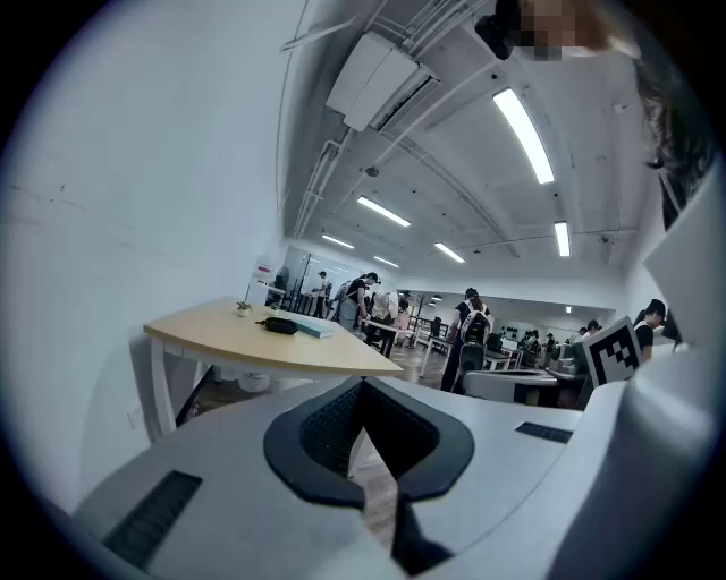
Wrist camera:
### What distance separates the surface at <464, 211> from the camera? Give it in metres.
Approximately 3.52 m.

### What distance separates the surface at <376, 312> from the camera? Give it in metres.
Approximately 2.93 m.

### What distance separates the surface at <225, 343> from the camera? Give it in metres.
Approximately 0.47 m.

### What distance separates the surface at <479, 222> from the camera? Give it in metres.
Approximately 3.68 m.

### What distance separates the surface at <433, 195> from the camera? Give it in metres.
Approximately 3.41 m.

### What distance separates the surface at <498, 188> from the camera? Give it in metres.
Approximately 2.38 m.

